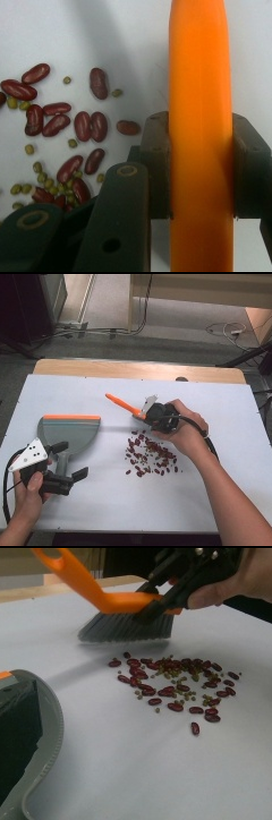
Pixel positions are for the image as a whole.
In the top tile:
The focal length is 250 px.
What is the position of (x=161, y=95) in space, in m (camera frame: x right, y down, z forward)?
(0.016, -0.025, 0.155)

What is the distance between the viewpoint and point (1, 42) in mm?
136

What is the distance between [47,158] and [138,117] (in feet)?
0.178

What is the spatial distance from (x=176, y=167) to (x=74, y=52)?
0.103 m

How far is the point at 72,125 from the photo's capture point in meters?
0.141

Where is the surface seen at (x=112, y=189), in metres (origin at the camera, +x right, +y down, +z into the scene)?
(-0.006, 0.014, 0.064)

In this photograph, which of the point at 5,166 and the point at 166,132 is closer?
the point at 166,132

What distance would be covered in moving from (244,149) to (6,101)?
0.388 ft

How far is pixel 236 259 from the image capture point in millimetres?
159

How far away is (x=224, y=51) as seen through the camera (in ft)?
0.226

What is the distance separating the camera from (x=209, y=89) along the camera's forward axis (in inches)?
2.68

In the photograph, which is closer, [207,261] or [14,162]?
[207,261]

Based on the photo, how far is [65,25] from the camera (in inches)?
5.70

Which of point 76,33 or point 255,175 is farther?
point 76,33

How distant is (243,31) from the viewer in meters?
0.176

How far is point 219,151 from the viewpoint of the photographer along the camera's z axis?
6.9 cm

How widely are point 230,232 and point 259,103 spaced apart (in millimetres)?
131
